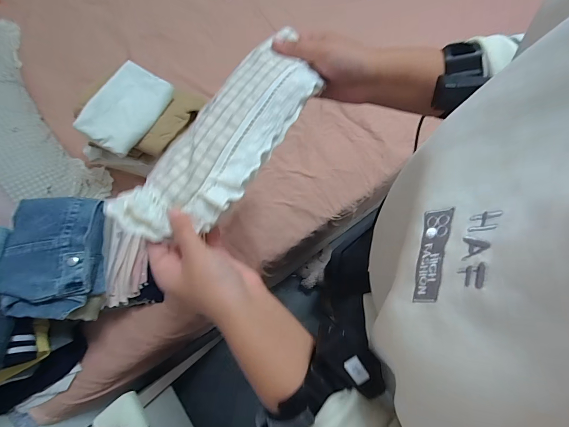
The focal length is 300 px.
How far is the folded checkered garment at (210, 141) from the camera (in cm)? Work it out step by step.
Edges: (297, 33), (114, 222)
Physical size ≈ 26.1 cm
Size in the image = √((297 - 114)² + (222 - 33)²) = 263 px
Distance = focal length × physical size / size in the image = 300 × 26.1 / 263 = 29.8 cm
